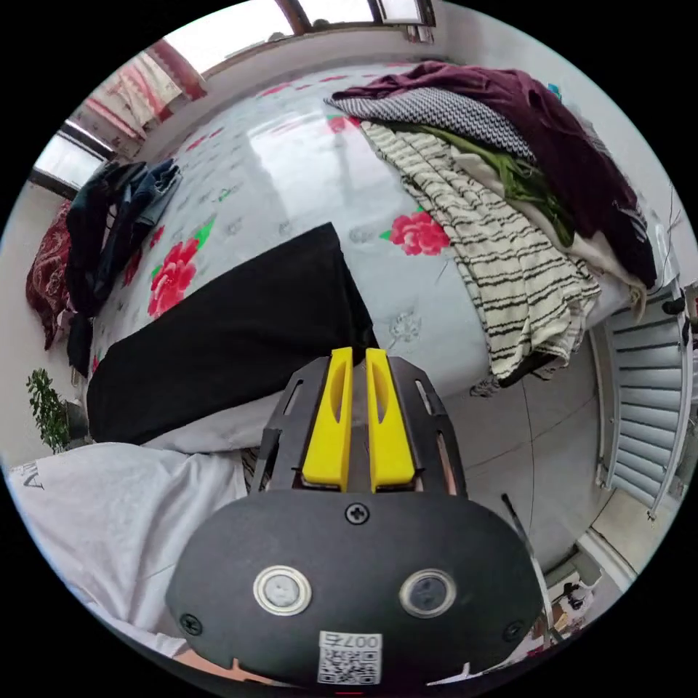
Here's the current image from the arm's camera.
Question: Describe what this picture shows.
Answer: A fisheye view shows a black gripper with yellow fingertips in front of a flower-patterned bed with clothes laid on it, including a folded black garment and a pile of others on the right.

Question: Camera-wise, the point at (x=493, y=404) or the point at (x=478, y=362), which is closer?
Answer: the point at (x=478, y=362)

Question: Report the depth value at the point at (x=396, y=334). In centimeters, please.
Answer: 23.6 centimeters

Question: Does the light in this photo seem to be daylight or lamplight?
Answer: It looks like daylight, coming in through the windows at the top and left.

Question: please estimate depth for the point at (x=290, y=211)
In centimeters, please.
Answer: 29.0 centimeters

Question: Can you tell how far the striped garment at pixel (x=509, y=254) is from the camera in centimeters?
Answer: 19.6 centimeters

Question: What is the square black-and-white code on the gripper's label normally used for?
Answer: It is normally scanned with a camera to read the information stored in it.

